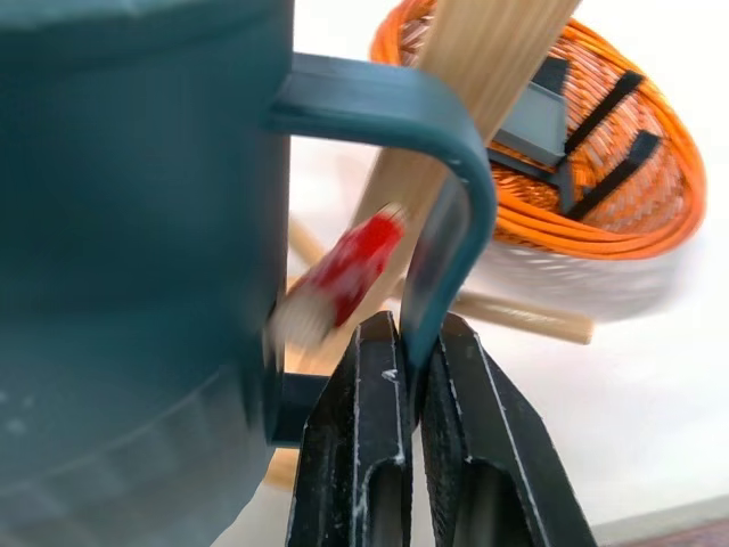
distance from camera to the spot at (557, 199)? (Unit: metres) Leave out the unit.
0.289

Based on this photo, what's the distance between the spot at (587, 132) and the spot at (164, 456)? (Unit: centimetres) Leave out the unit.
31.5

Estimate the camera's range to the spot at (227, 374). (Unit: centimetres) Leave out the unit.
7.3

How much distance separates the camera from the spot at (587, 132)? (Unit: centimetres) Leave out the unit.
29.7

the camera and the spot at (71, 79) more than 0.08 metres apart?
no

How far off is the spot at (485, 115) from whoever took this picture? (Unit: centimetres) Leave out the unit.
8.7

